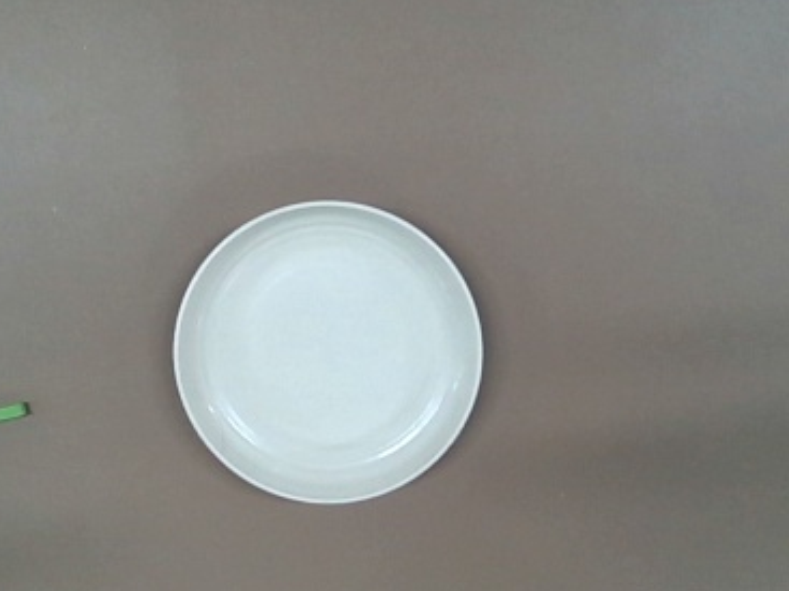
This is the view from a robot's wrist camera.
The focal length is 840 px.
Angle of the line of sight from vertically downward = 8°
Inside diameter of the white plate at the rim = 18.7 centimetres
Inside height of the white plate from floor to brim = 1.9 centimetres
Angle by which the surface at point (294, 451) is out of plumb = 72°
